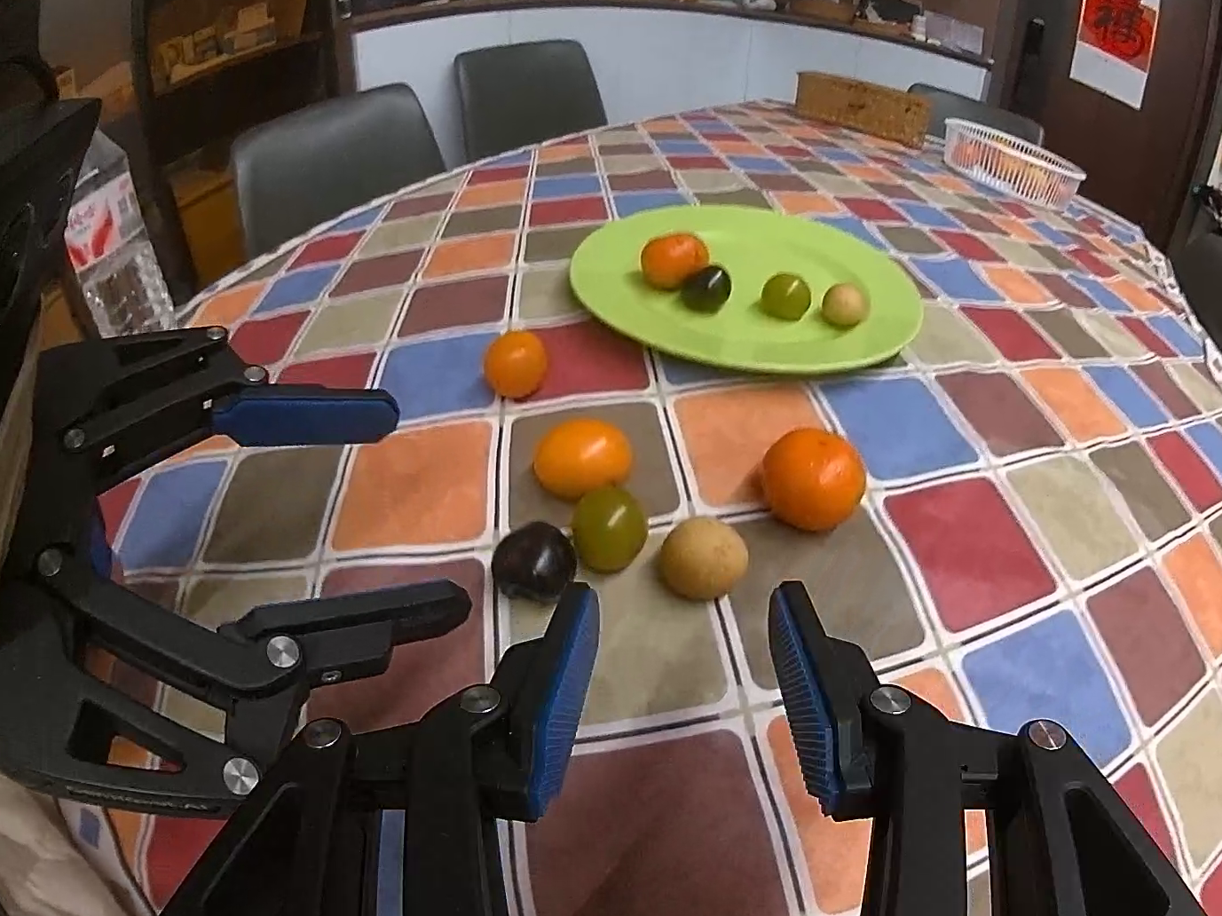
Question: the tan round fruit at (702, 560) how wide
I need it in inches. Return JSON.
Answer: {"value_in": 1.1}

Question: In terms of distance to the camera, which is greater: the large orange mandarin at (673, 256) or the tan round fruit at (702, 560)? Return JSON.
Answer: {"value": "large orange mandarin"}

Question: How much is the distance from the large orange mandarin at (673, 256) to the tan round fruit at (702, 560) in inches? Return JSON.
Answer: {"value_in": 7.8}

